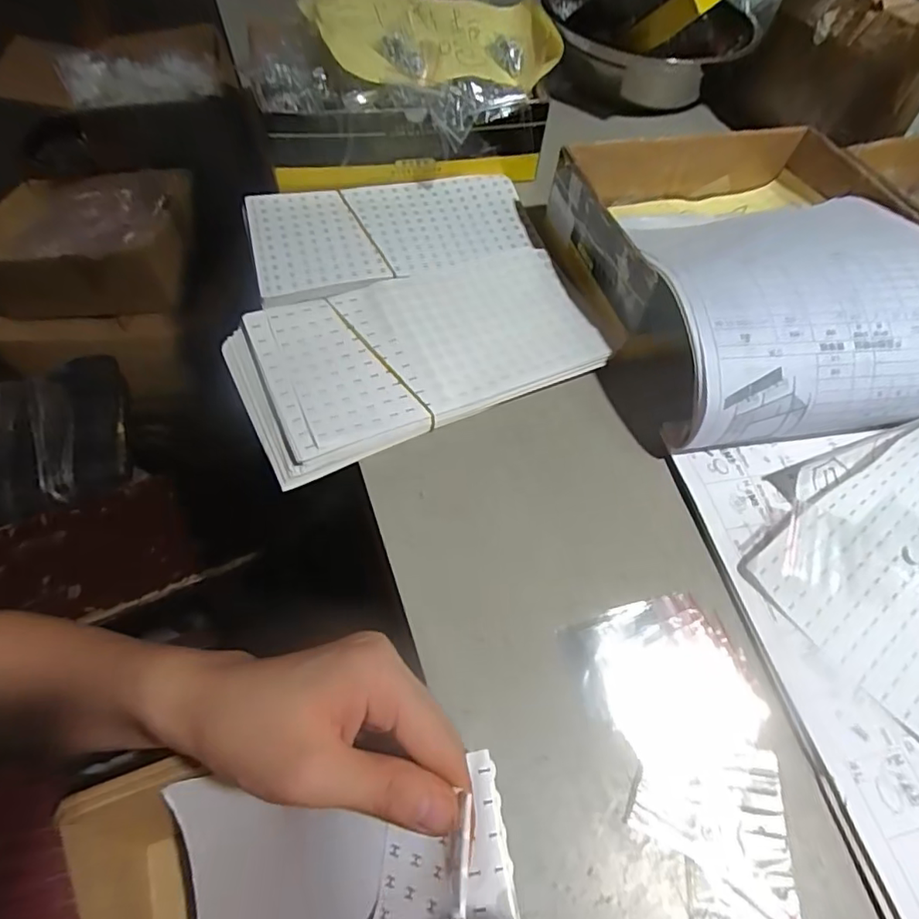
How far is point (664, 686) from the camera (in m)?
0.28
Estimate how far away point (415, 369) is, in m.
0.39
